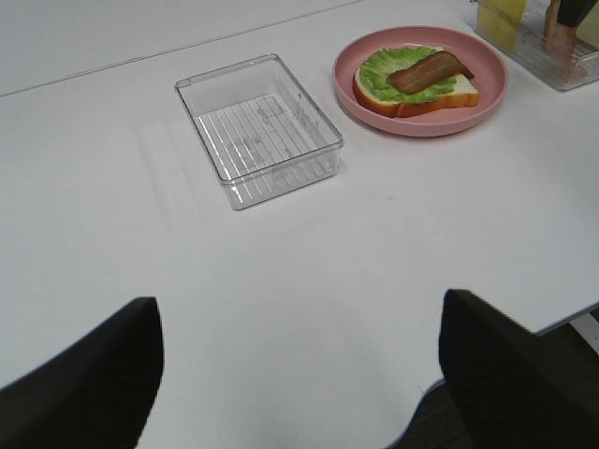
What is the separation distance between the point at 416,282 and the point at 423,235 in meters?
0.054

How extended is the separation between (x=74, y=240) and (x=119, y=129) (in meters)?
0.170

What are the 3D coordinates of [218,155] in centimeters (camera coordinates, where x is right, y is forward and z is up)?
(-9.1, 53.2, 5.6)

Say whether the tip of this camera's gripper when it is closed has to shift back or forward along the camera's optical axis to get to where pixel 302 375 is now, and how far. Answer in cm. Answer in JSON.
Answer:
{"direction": "forward", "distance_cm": 23.9}

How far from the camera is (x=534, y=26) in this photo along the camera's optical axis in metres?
0.669

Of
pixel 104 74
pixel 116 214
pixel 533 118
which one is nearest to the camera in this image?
pixel 116 214

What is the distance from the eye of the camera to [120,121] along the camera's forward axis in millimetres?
582

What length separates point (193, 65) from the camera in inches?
25.91

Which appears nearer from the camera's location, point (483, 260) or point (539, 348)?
point (539, 348)

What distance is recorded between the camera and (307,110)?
52.8 cm

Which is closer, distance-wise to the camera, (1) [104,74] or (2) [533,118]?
(2) [533,118]

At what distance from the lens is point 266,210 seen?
47.3 centimetres

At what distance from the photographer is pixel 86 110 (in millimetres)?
600

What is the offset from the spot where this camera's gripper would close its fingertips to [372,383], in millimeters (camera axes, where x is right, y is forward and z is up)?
(57, 232, -105)

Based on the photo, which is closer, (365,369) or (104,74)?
(365,369)

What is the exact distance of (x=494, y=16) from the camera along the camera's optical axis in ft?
2.059

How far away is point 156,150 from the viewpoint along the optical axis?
0.543m

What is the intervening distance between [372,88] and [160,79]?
0.961ft

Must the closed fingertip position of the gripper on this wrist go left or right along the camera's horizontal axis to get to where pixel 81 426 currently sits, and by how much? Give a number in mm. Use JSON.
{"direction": "left", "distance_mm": 36}

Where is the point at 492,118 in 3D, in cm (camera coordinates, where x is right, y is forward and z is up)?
(23.1, 55.1, 10.2)

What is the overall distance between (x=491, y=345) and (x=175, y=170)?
0.466 m

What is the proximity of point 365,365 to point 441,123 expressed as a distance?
0.282m

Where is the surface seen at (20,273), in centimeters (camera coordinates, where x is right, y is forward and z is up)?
(-26.0, 43.7, -6.5)

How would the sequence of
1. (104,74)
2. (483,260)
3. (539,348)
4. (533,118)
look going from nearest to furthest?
(539,348) < (483,260) < (533,118) < (104,74)

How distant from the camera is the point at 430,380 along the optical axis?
0.353 metres

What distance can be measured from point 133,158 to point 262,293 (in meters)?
0.242

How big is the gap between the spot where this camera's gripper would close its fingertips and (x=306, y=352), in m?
0.265
